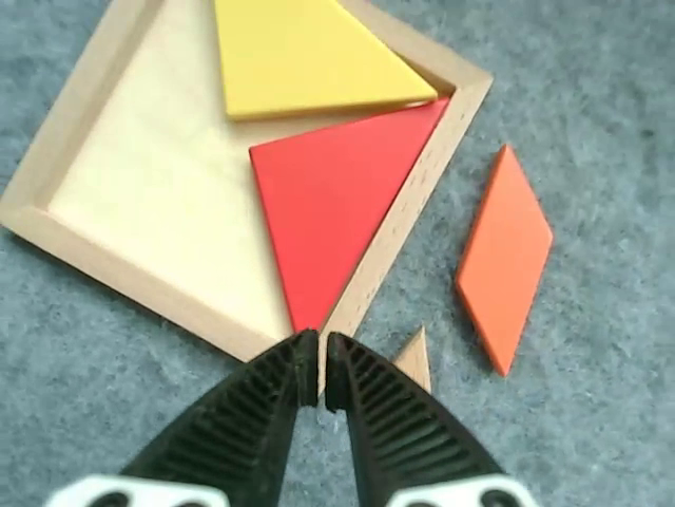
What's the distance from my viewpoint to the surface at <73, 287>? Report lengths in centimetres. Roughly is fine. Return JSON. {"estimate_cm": 16}
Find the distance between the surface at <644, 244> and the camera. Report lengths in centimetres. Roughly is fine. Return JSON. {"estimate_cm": 16}
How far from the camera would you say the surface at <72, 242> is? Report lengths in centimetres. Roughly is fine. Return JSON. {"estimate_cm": 15}
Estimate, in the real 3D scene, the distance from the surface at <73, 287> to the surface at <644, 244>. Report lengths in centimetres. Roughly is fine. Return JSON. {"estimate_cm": 20}
